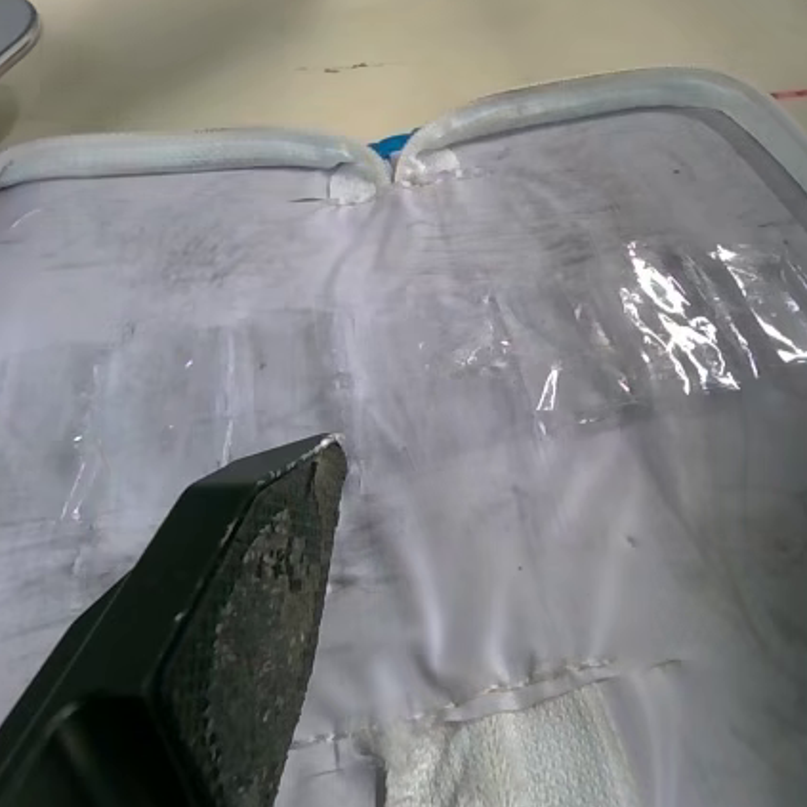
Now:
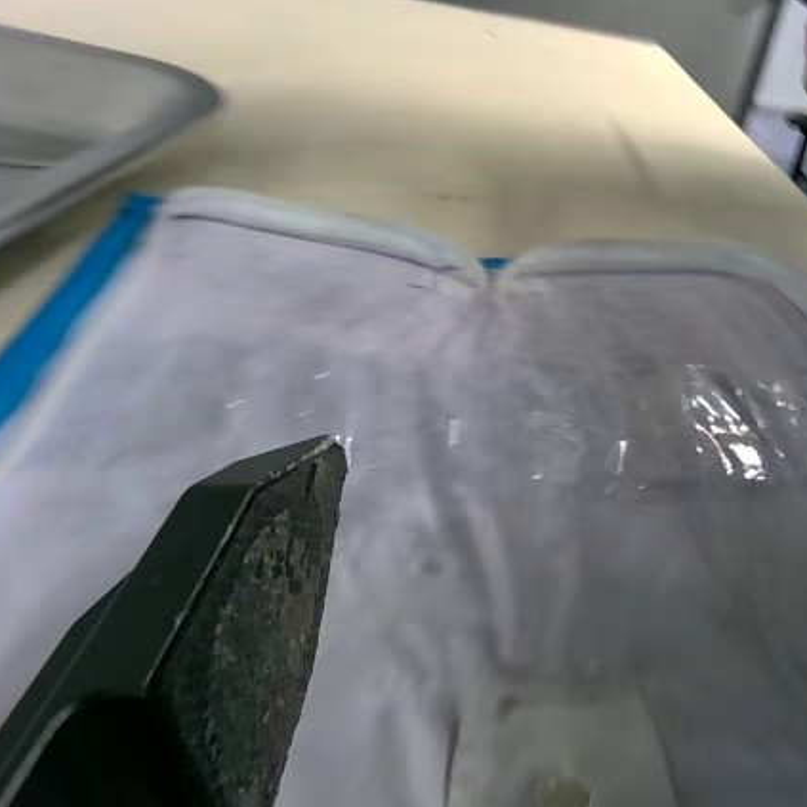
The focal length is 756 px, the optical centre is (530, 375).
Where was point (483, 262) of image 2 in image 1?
[378, 147]
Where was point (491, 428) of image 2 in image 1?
[405, 376]
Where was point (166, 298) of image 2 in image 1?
[0, 294]
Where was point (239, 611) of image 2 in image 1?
on the gripper
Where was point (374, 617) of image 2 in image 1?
hidden
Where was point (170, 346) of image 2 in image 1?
[7, 360]
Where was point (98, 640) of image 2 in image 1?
on the gripper
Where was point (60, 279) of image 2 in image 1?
out of view
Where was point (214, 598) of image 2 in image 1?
on the gripper
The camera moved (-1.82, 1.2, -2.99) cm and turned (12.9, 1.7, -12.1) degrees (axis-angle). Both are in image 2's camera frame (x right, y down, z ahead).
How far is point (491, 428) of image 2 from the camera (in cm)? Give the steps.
Same point in image 1: (405, 376)
Lens distortion: small
With the camera's turn undone = (405, 376) rotated by (-12.9, -1.7, 12.1) degrees = (363, 519)
Disparity in x = 363 - 491 = -128 px
Pixels from centre = 363 - 530 = -167 px
Depth = (focal length * move right - pixels from centre * move ahead) / disparity = (756 * (-1.82) - (-167) * (-2.99)) / (-128) = (-1375.92 - 499.33) / (-128) = -1875.25 / (-128) = 14.7 cm
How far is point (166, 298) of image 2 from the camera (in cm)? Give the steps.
Same point in image 1: (0, 294)
Lens distortion: too large to triangulate
Depth ~ 16.3 cm
